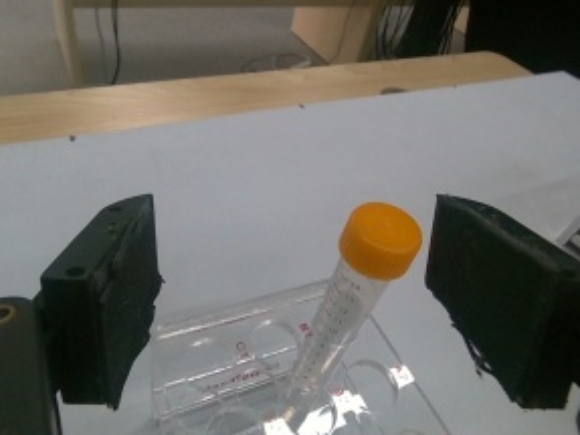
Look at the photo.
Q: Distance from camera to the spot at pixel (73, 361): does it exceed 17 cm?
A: No.
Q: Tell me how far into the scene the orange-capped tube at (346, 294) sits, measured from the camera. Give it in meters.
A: Somewhere near 0.135 m.
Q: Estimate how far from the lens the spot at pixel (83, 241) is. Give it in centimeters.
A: About 7.6 cm.
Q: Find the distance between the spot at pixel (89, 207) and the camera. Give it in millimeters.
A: I'd estimate 264 mm.
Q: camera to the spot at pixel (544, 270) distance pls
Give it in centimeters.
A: It's about 7.5 cm away.
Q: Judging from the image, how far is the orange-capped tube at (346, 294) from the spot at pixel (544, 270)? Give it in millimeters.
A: Straight line: 66 mm.
